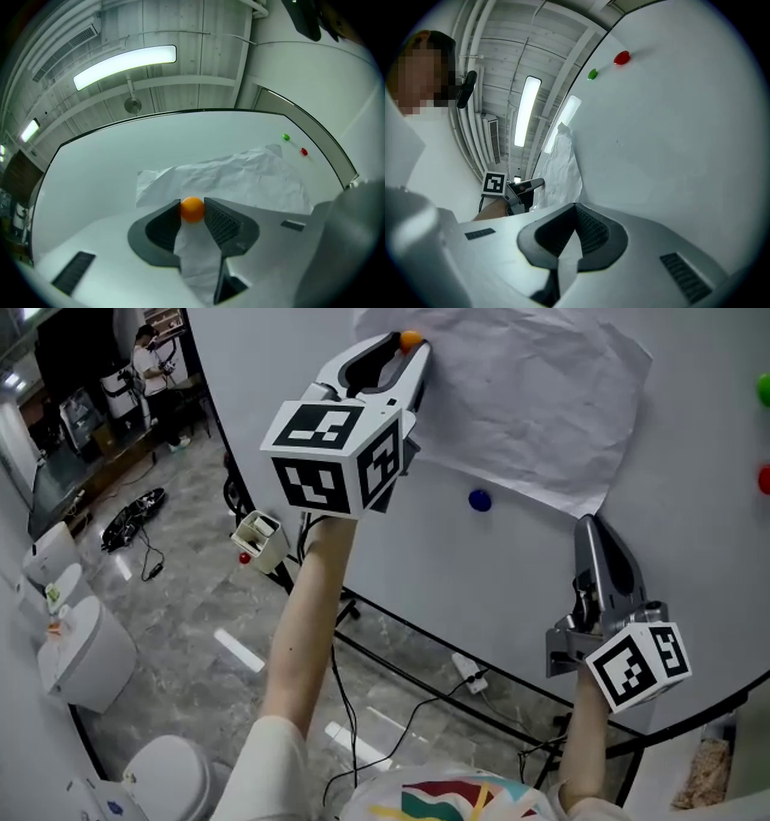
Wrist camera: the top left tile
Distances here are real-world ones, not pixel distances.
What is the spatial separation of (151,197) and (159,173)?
0.037m

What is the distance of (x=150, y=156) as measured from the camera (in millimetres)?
159

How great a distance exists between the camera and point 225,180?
0.438 ft

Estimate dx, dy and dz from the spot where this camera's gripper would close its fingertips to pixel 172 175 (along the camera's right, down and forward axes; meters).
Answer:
(-0.039, -0.021, 0.025)

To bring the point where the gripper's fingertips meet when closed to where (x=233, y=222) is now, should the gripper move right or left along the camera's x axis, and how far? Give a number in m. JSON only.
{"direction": "right", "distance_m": 0.020}

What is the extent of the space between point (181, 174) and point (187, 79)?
130.2 centimetres

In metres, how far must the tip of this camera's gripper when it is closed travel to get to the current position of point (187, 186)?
0.024

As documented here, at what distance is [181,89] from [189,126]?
1.348m

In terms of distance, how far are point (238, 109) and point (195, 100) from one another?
1.277 meters

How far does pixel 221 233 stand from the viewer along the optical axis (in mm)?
63

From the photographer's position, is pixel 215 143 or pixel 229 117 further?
pixel 229 117

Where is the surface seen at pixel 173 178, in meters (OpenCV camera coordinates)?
(-0.029, 0.037, 0.132)

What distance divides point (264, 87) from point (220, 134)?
143.9 centimetres

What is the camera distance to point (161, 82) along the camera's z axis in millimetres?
915

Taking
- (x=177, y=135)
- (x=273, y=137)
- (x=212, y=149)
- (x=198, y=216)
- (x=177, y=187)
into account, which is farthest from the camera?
(x=273, y=137)

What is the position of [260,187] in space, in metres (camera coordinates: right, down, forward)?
(0.112, 0.055, 0.125)

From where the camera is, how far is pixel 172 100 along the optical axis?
1.295 m

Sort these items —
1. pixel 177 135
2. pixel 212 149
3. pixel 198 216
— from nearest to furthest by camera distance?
pixel 198 216, pixel 212 149, pixel 177 135

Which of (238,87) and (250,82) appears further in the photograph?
(238,87)

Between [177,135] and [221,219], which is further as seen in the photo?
[177,135]

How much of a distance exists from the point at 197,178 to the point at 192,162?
31 millimetres

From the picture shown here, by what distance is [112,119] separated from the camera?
3.626 ft

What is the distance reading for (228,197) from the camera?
4.62 inches

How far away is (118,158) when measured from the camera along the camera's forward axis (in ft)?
0.500

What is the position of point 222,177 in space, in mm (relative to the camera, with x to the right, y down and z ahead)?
(47, 37, 138)

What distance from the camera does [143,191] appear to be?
0.380 ft

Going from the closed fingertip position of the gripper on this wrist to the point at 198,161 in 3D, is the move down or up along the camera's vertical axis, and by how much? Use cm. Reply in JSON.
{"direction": "up", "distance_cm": 4.1}
